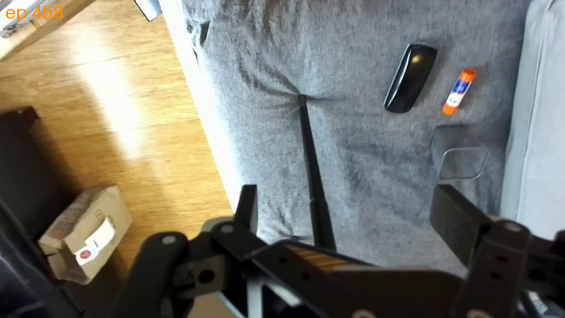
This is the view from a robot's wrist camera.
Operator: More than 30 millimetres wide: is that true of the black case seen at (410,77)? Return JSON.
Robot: {"answer": true}
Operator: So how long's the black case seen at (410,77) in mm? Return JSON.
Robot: {"answer_mm": 154}
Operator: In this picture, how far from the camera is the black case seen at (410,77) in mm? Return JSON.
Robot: {"answer_mm": 682}
